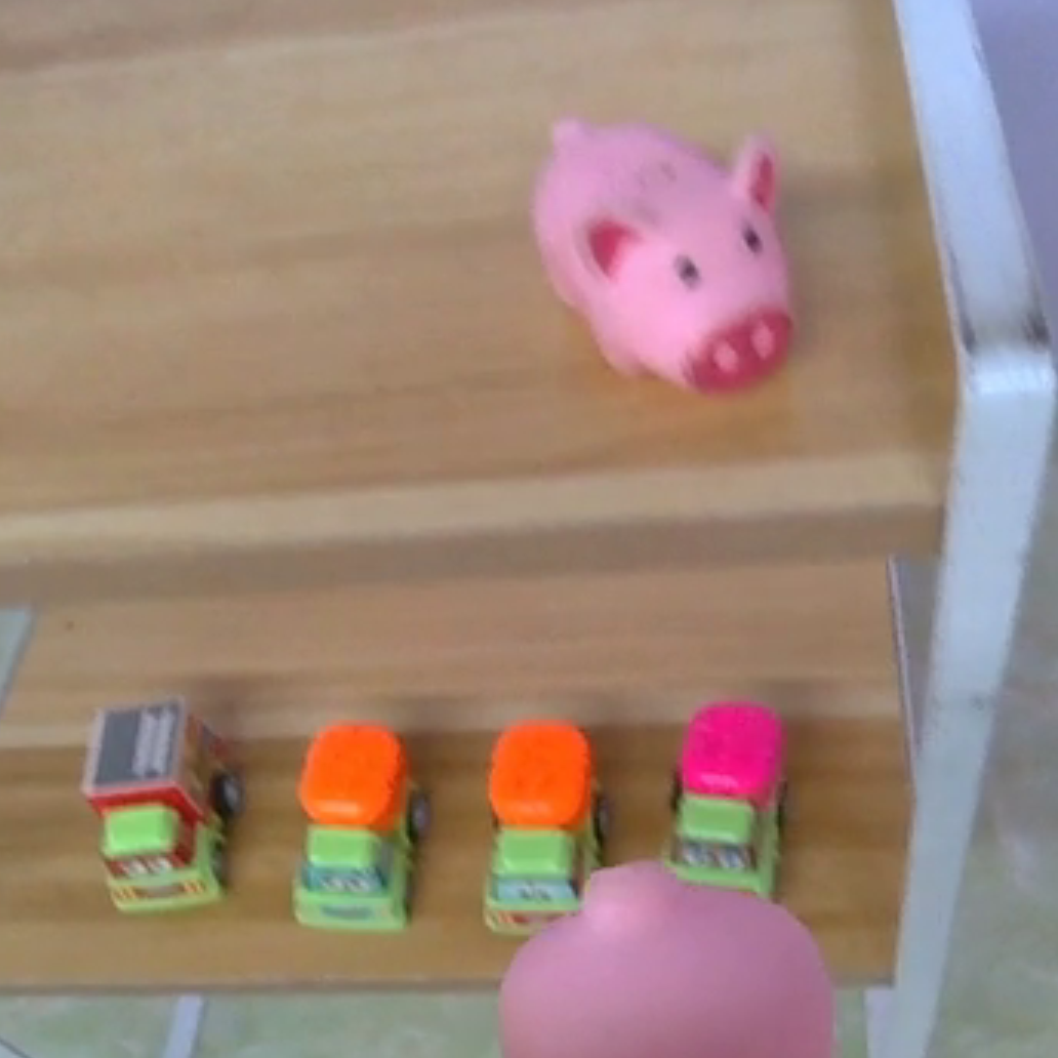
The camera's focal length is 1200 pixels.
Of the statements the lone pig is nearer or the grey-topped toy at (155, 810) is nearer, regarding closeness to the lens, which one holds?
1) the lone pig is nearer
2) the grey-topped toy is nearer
1) the lone pig is nearer
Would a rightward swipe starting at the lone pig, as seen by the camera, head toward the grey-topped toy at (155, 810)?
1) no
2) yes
1) no
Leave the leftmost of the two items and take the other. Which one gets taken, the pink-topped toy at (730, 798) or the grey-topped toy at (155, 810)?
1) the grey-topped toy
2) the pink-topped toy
2) the pink-topped toy
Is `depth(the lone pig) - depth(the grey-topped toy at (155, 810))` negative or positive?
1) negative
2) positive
1) negative
